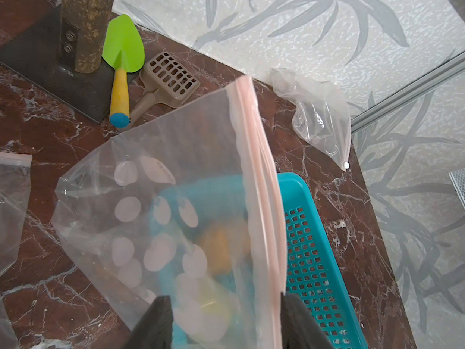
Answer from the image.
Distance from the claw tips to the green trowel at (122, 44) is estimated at 44.0 cm.
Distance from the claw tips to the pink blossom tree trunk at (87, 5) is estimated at 32.7 cm.
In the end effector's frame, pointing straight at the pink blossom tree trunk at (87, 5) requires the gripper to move up.
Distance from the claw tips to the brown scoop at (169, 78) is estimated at 40.7 cm.
